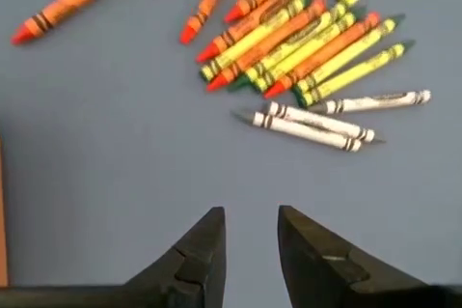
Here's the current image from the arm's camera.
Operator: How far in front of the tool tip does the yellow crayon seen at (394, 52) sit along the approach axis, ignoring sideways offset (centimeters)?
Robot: 13.1
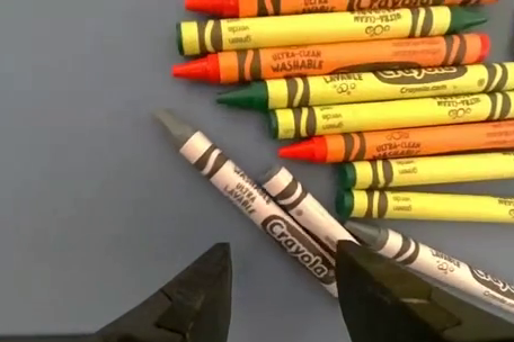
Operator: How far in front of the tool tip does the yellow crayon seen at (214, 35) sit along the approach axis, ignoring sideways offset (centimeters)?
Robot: 1.3
